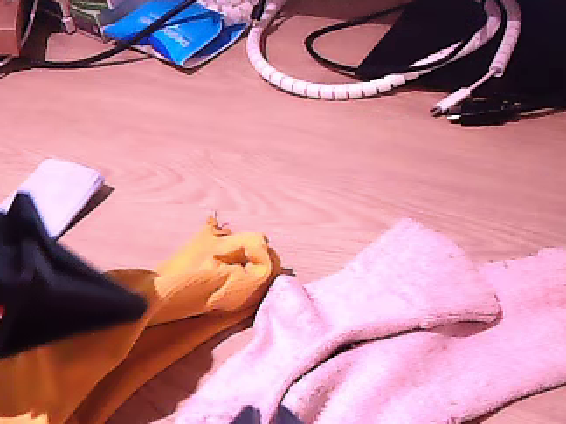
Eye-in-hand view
Query: Not the pixel distance, the real one: how far is the point at column 339, row 252 from the point at column 193, row 54? Reply in plain English.
Result: roughly 0.291 m
Query: Find the depth of the point at column 339, row 252. Reply in plain English.
Result: About 0.505 m.
Query: Please tell me the depth of the point at column 62, row 114 as seen from the camera. Reply in plain English.
Result: Its depth is about 0.695 m.
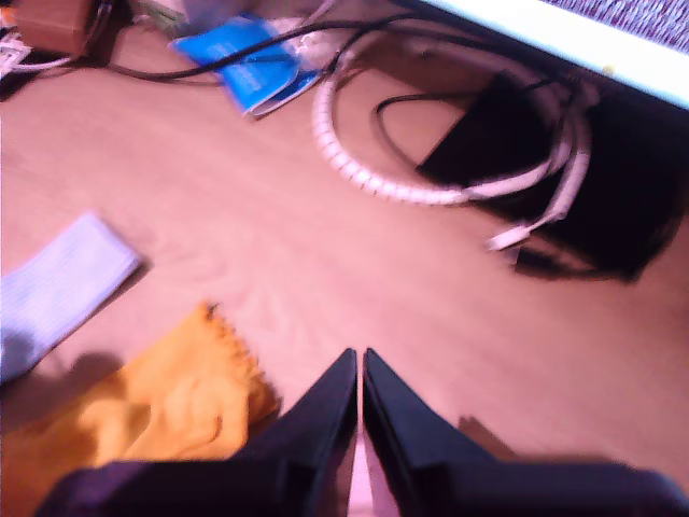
Query: Not the pixel distance, the real one: how far is the mustard cuff at column 151, row 409 from the point at column 395, row 224? Reply in plain English.
Result: roughly 0.210 m
Query: Find the depth of the mustard cuff at column 151, row 409. Reply in plain English.
Result: About 0.280 m.
Query: Please tell me the depth of the point at column 570, row 155 as seen from the camera. Reply in plain English.
Result: Its depth is about 0.388 m.
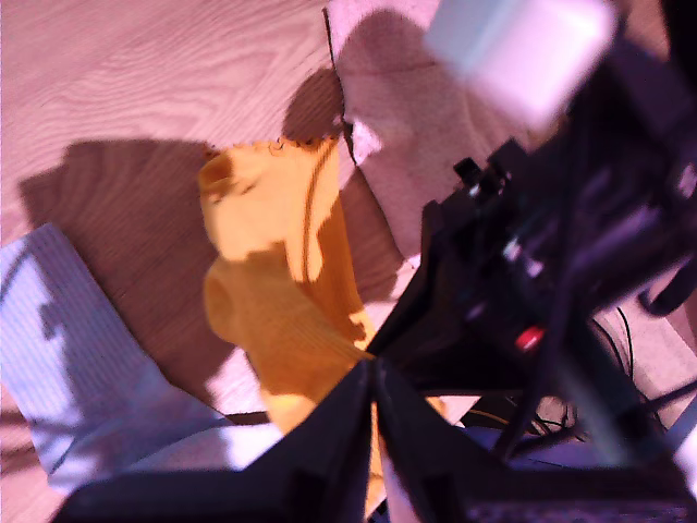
Query: Not the pixel distance, the real one: how far is the point at column 186, row 267 from the lavender-white sock at column 64, row 349? Reply in plain English.
Result: roughly 0.080 m
Query: Find the depth of the lavender-white sock at column 64, row 349. Reply in plain English.
Result: About 0.281 m.
Query: Please tell me the depth of the point at column 199, row 257 as seen from the camera. Reply in plain English.
Result: Its depth is about 0.311 m.
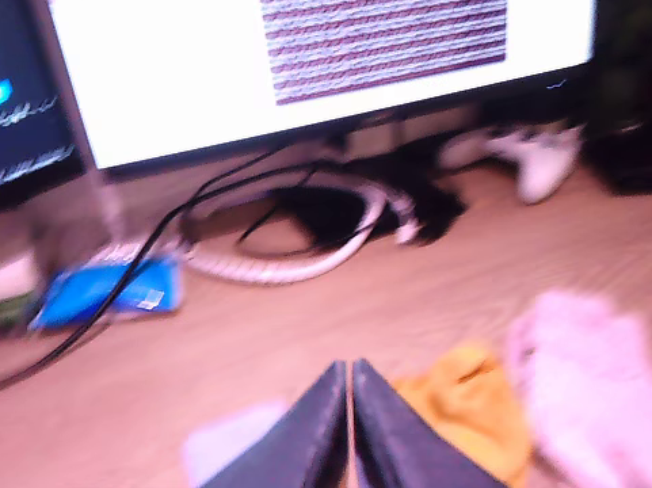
Query: Not the pixel distance, the real one: how far is the mustard sock at column 475, row 408 from the point at column 105, row 431? Reply in plain English.
Result: roughly 0.254 m
Query: Find the depth of the lavender-white sock at column 235, row 439. Reply in plain English.
Result: About 0.400 m.
Query: Please tell me the depth of the point at column 487, row 25 as seen from the camera. Reply in plain English.
Result: Its depth is about 0.625 m.
